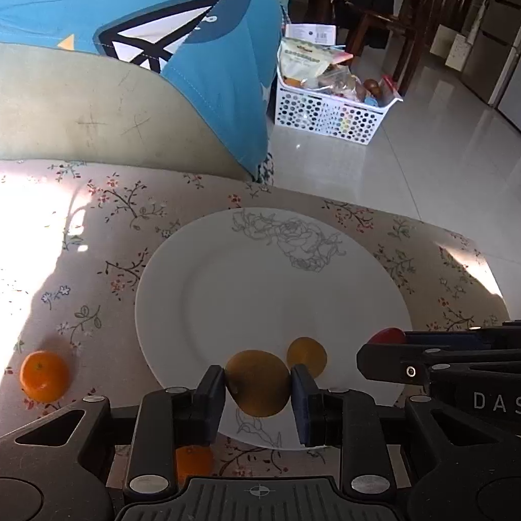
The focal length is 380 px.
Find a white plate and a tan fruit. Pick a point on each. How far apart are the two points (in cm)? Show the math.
White plate: at (241, 279), depth ~ 28.8 cm
Tan fruit: at (258, 380), depth ~ 13.8 cm
Gap across the image ~ 4.2 cm
Depth gap = 28.8 - 13.8 = 15.0 cm
Distance = sqrt(gap across the image**2 + depth gap**2) = sqrt(4.2**2 + 15.0**2) = 15.6 cm
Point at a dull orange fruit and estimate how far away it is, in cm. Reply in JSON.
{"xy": [45, 373], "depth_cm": 19.4}
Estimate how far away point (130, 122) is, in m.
0.318
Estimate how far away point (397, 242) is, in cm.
35.7
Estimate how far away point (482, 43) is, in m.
2.239
